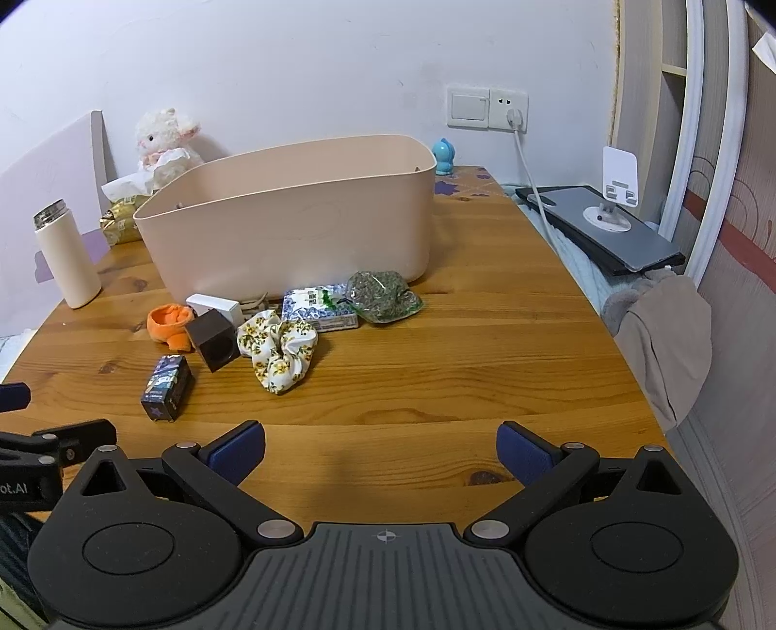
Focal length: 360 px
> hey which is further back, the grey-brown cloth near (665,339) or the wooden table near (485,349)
grey-brown cloth
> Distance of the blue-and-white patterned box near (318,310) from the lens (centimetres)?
29.6
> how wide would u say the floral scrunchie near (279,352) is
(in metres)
0.056
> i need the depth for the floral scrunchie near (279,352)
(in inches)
10.7
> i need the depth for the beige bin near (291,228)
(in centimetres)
28.4
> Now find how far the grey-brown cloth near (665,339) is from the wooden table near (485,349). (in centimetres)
34.9
